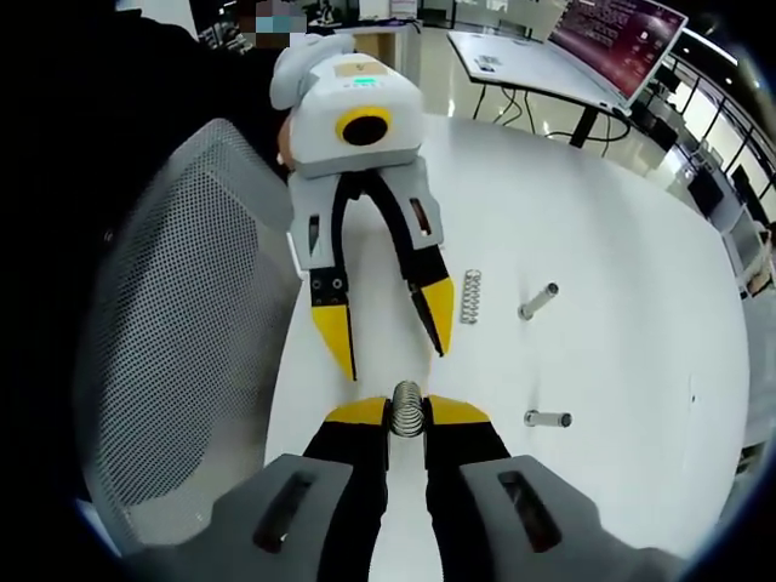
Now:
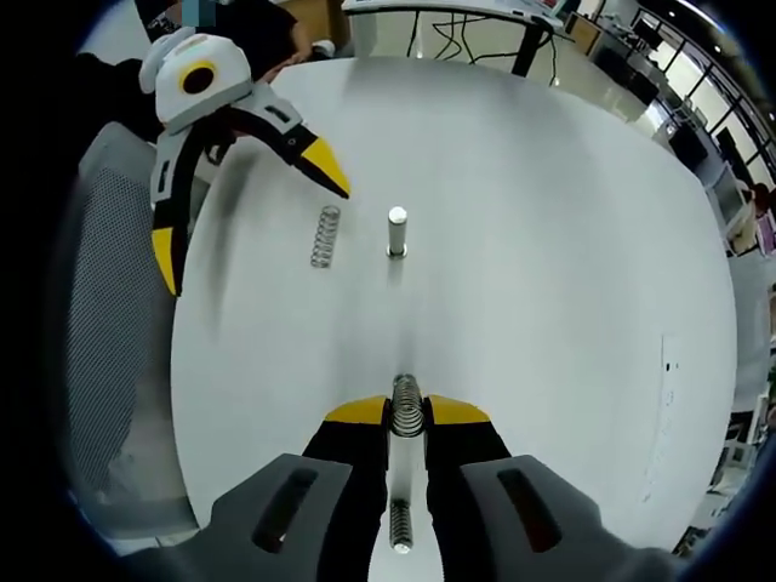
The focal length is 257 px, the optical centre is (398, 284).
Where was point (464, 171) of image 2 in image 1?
[561, 245]
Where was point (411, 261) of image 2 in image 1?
[535, 320]
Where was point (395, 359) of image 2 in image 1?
[528, 398]
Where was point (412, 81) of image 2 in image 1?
[504, 151]
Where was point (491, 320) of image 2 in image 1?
[586, 364]
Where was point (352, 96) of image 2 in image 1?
[457, 159]
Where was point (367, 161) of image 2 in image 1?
[490, 230]
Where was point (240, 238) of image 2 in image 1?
[377, 287]
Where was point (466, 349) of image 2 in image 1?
[572, 387]
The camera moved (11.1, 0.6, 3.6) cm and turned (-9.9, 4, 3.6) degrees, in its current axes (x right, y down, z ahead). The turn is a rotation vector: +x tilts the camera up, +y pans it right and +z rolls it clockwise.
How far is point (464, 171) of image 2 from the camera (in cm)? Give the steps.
Same point in image 1: (561, 245)
Lens distortion: too large to triangulate
Depth by eye ~ 23.1 cm
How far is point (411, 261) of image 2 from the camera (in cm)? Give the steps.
Same point in image 1: (535, 320)
Lens distortion: too large to triangulate
Depth by eye ~ 20.4 cm
